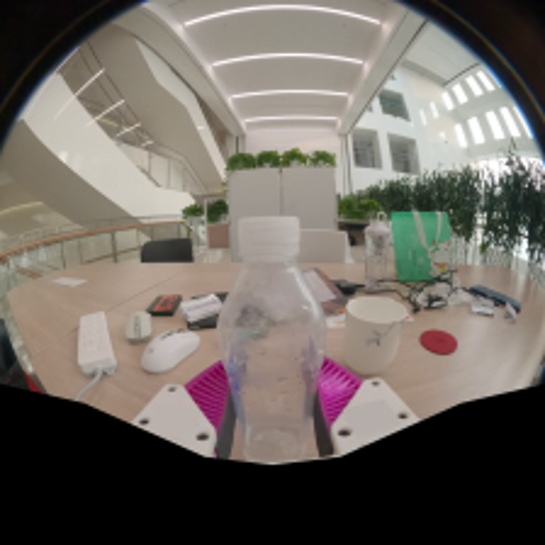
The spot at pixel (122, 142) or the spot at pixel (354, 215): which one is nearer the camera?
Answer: The spot at pixel (354, 215).
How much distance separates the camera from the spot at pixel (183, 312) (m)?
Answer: 0.43 m.
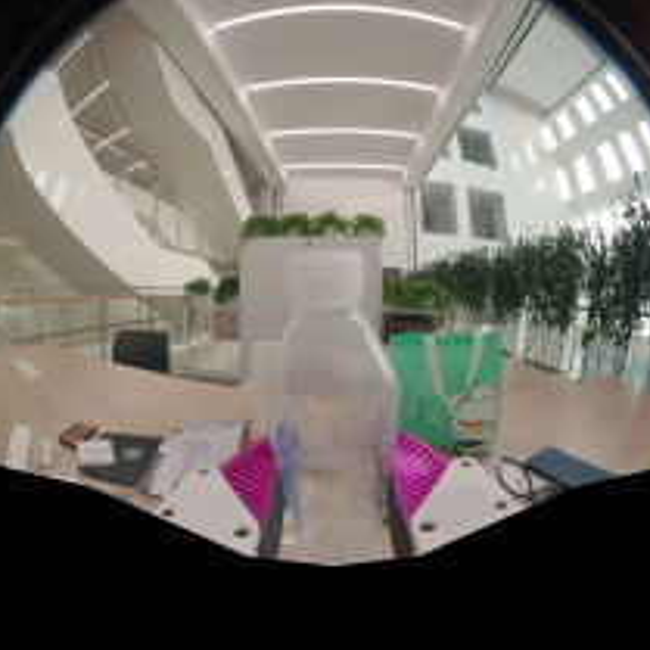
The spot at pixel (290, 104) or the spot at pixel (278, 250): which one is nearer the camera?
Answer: The spot at pixel (278, 250).
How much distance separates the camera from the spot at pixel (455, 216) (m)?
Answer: 5.71 m.
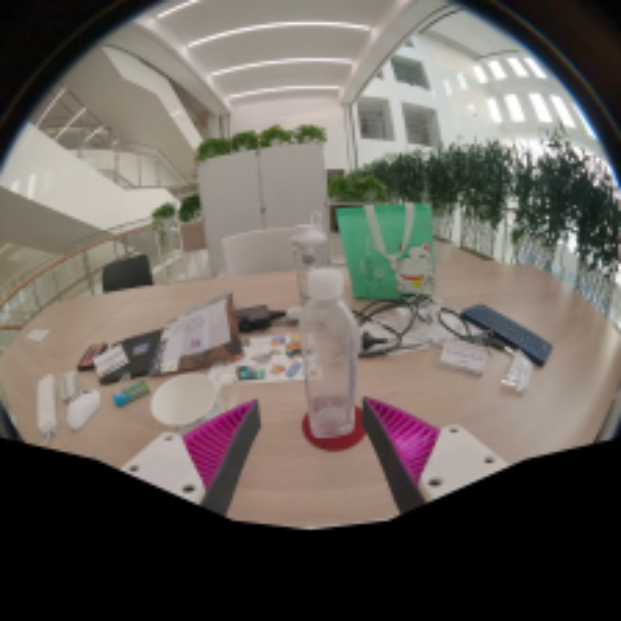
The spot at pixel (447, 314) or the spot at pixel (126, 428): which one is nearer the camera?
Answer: The spot at pixel (126, 428).
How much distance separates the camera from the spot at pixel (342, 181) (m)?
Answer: 2.64 m.
